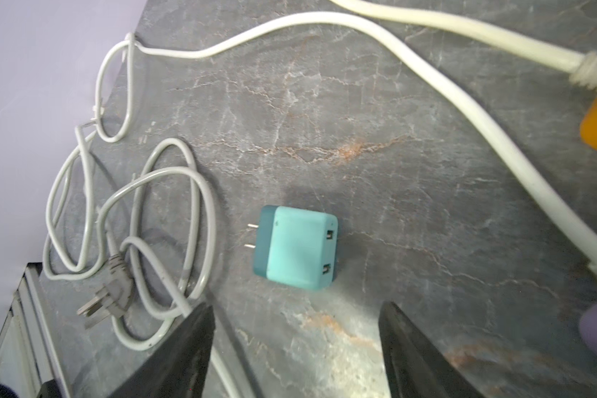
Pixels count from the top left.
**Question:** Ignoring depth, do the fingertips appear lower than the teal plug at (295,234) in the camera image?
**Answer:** Yes.

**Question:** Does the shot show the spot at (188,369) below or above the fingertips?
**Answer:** Below.

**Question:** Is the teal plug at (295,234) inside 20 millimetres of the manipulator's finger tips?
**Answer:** No.

